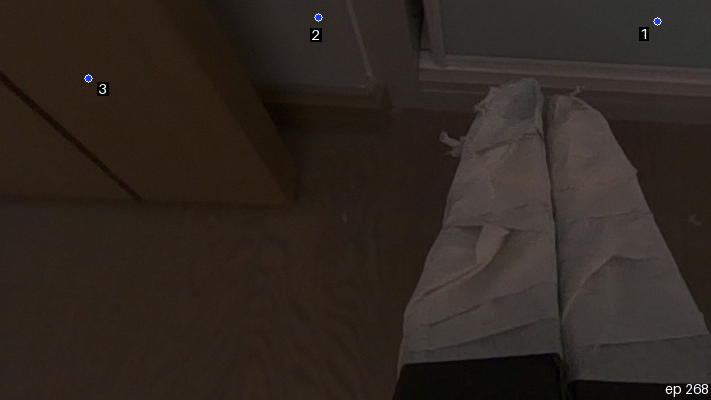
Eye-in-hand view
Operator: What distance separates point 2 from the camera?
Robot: ~651 mm
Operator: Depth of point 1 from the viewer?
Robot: ~628 mm
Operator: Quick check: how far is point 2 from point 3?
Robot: ~199 mm
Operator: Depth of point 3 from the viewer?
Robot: ~550 mm
